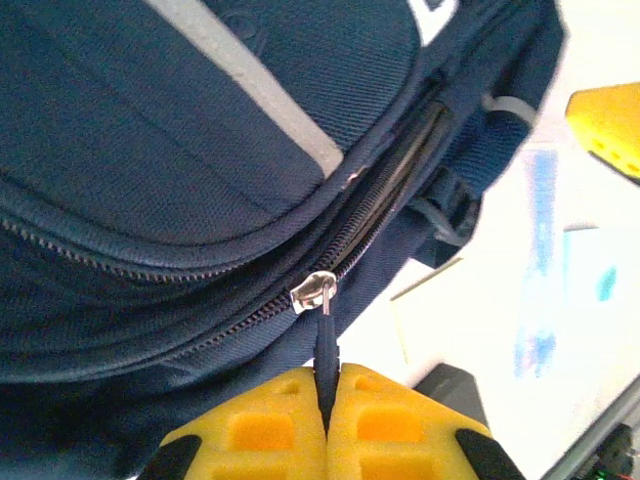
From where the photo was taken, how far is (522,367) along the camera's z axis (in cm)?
36.2

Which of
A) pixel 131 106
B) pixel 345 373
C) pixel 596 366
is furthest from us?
pixel 596 366

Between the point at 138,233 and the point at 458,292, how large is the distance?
0.25 meters

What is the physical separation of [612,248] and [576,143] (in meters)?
0.14

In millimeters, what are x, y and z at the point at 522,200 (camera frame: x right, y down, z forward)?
(176, -35, 346)

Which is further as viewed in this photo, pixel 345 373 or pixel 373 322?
pixel 373 322

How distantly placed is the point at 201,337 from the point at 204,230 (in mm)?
37

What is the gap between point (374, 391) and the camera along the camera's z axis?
0.08 m

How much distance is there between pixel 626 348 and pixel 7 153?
0.61m

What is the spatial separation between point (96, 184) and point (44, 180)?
12 mm

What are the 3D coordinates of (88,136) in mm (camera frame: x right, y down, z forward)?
(-63, -28, 109)

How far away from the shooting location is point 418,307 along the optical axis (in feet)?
0.93

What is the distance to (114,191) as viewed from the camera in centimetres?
11.0

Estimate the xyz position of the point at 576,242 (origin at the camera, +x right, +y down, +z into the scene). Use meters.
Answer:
(0.254, 0.002, 0.395)

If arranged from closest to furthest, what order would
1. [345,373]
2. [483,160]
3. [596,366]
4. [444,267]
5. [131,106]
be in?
[345,373] < [131,106] < [483,160] < [444,267] < [596,366]

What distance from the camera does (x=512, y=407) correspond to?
358mm

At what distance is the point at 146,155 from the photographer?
0.376ft

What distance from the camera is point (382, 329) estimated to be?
0.27 m

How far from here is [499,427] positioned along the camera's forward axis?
34.9cm

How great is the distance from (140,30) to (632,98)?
0.828ft

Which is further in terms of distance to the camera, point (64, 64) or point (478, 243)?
point (478, 243)

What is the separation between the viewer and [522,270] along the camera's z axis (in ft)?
1.16
